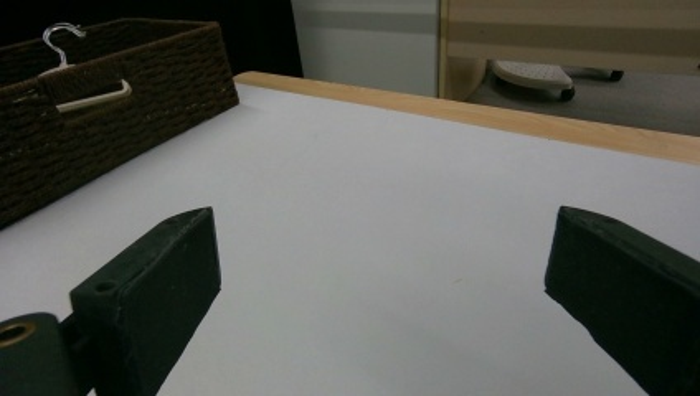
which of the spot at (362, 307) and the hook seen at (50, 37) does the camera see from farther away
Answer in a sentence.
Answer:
Of the spot at (362, 307) and the hook seen at (50, 37), the more remote from the camera is the hook seen at (50, 37).
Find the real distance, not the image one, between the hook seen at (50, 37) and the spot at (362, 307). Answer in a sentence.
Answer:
The Euclidean distance from the hook seen at (50, 37) to the spot at (362, 307) measures 65 cm.
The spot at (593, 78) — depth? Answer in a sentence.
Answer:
The distance from the camera to the spot at (593, 78) is 180 cm.
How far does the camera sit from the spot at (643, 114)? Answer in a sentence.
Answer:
From the viewpoint of this photo, the spot at (643, 114) is 148 cm away.
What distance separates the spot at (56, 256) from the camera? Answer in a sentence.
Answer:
From the lens, the spot at (56, 256) is about 33 cm away.
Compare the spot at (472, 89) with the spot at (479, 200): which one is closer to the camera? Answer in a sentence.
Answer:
Of the spot at (472, 89) and the spot at (479, 200), nearest the camera position is the spot at (479, 200).
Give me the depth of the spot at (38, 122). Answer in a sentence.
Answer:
Measured from the camera, the spot at (38, 122) is 37 cm away.
